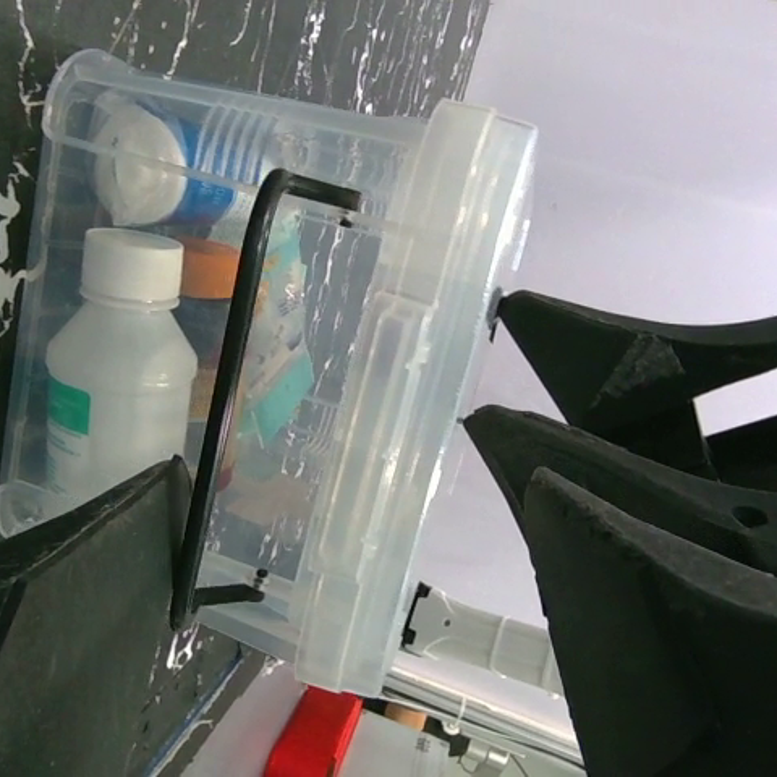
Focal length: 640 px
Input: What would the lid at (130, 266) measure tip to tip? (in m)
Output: 0.028
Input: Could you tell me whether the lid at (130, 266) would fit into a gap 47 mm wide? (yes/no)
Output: yes
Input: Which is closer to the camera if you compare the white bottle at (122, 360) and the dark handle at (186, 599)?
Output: dark handle
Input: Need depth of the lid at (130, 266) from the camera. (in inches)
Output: 7.3
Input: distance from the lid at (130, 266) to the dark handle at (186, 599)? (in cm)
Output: 9.9
